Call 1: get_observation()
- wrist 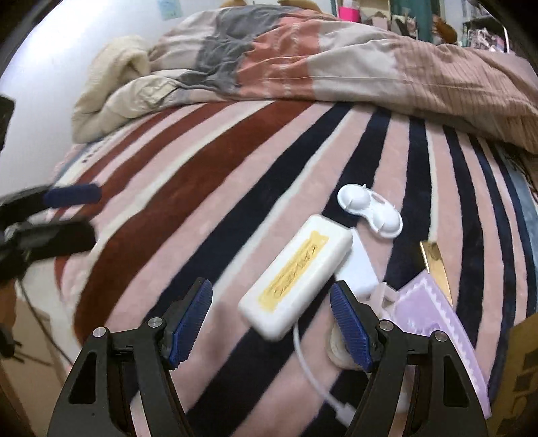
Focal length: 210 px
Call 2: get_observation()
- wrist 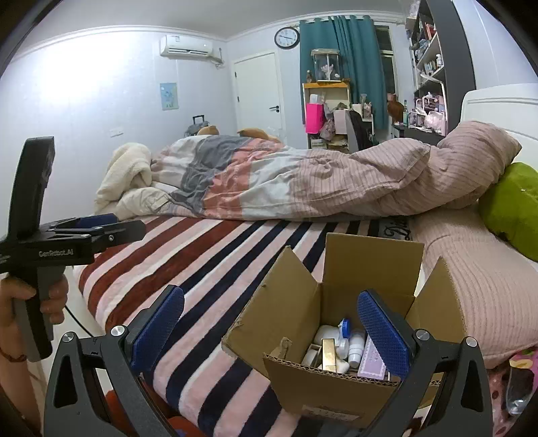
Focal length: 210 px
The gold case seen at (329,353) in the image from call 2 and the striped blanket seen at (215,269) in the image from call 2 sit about 13 inches from each other.
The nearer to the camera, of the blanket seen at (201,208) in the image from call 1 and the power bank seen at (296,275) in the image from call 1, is the power bank.
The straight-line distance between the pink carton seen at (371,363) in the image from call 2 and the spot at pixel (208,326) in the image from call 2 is 11 inches.
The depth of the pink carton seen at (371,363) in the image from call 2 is 8 inches.
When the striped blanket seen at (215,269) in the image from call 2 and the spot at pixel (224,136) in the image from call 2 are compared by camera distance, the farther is the spot at pixel (224,136) in the image from call 2.
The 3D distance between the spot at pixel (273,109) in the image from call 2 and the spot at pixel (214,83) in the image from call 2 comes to 43 inches.
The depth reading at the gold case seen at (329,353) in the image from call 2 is 9 inches.
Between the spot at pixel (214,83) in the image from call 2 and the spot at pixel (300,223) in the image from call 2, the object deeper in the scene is the spot at pixel (214,83) in the image from call 2.
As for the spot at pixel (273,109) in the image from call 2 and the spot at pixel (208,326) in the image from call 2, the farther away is the spot at pixel (273,109) in the image from call 2.
